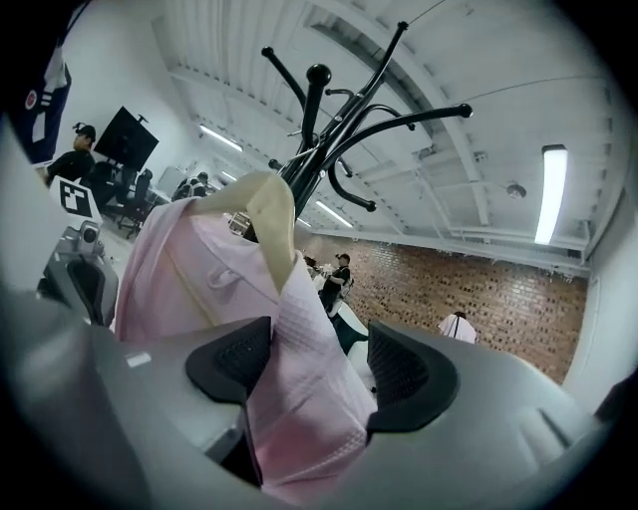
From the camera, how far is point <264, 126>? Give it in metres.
It's about 2.247 m away.

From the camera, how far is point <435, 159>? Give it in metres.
It's about 1.337 m away.

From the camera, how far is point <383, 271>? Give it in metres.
It's about 3.230 m away.

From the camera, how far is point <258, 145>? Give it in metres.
It's about 3.023 m away.

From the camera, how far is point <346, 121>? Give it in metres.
It's about 0.218 m away.

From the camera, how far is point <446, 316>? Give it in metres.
It's about 1.753 m away.

